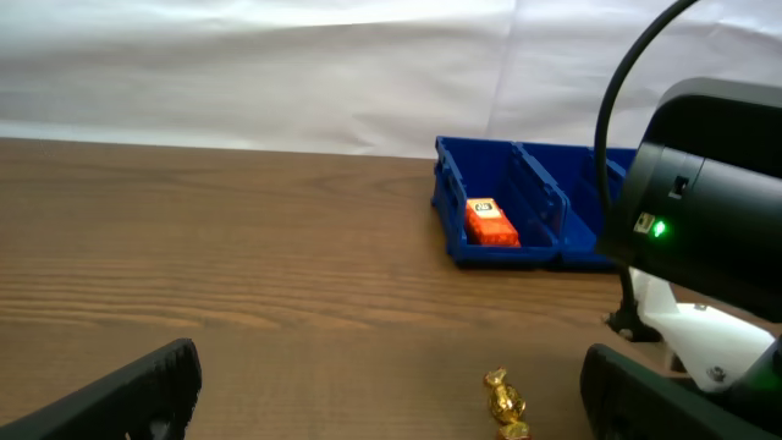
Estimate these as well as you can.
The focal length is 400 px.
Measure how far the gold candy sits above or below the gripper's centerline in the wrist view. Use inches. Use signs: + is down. +6.0
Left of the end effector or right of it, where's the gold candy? right
